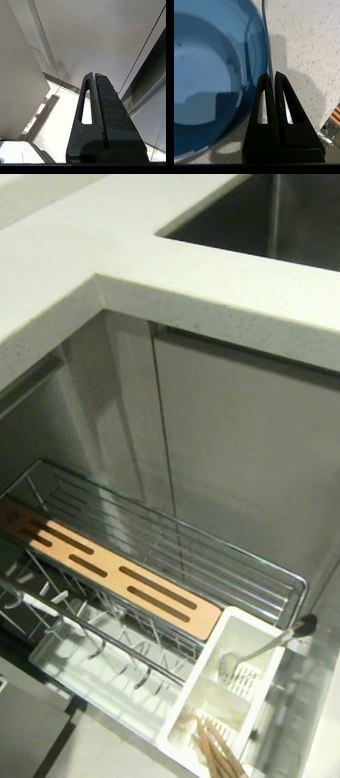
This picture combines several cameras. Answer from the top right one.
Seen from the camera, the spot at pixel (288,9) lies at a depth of 7.8 in.
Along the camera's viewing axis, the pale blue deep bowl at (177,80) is 6.6 in out.
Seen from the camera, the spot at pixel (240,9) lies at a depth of 6.7 in.
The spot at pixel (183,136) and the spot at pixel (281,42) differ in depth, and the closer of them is the spot at pixel (183,136).
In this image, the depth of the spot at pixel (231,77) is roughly 6.6 in.
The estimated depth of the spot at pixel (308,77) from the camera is 7.1 in.
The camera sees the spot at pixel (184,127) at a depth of 6.4 in.
